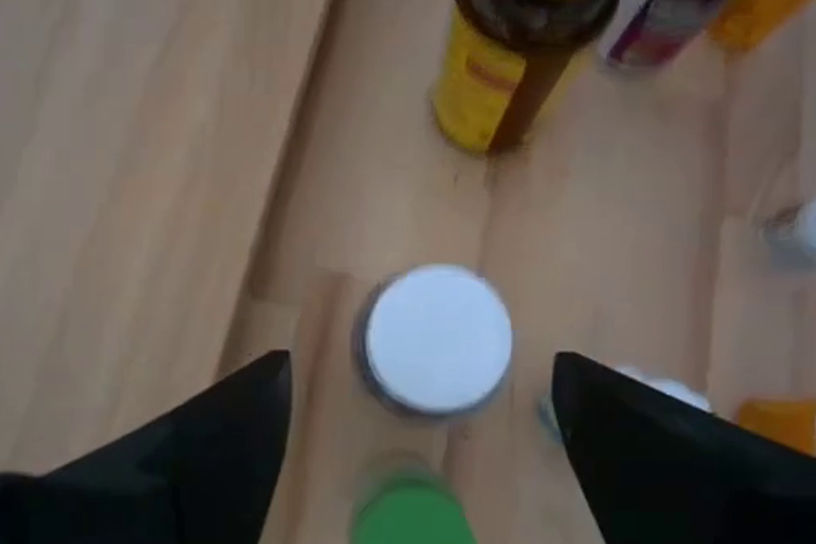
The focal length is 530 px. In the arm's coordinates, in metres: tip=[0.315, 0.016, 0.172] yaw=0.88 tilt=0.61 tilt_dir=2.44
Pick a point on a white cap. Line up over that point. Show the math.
White cap: pixel (437, 335)
Spot straight below the gripper: (415, 398)
Offset right in the picture: about 0.008 m
Offset up in the picture: about 0.021 m
Picture right, in the arm's axes = (cos(yaw), sin(yaw)) = (cos(0.88), sin(0.88)) = (0.637, 0.771)
Picture up, in the arm's axes = (-sin(yaw), cos(yaw)) = (-0.771, 0.637)
Move = offset right * picture right + offset up * picture up = 0.008 * (0.637, 0.771) + 0.021 * (-0.771, 0.637) = (-0.011, 0.020) m
Target = tip + move = (0.315, 0.016) + (-0.011, 0.020) = (0.304, 0.036) m
Length of the move = sqrt((-0.011)^2 + 0.020^2) = 0.023 m
Lined up already (within 0.02 m)? 0.023 >= 0.02, so no
